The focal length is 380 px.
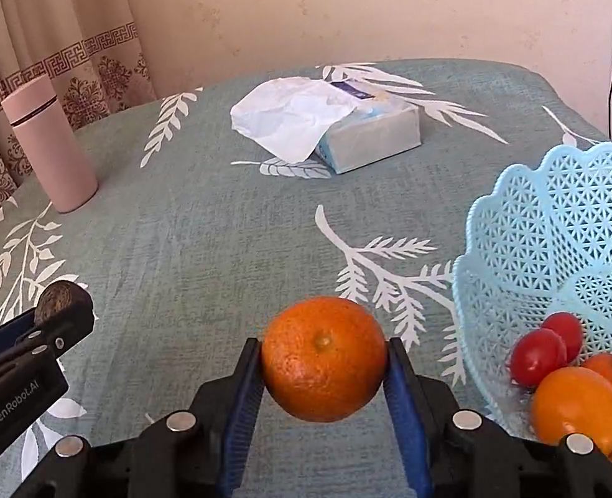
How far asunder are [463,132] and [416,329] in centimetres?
23.8

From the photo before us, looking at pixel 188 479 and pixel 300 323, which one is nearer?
pixel 188 479

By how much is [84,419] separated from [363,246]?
0.715 feet

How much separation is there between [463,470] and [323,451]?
117mm

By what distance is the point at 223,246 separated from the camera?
0.29 metres

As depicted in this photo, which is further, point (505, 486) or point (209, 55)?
point (209, 55)

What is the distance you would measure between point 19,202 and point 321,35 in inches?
34.04

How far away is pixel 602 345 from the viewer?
16.0 centimetres

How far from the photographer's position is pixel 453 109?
0.39 metres

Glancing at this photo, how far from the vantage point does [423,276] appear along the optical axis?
9.10 inches

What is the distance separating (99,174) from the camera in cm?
44.5

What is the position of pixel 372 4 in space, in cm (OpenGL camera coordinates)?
(17.4, 66.8, -88.1)

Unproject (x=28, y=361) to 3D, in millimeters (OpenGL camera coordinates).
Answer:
(-99, -39, -105)

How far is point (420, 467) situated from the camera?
0.219 ft

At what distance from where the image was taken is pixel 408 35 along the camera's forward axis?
933 mm

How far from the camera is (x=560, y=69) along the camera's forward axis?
92.9cm

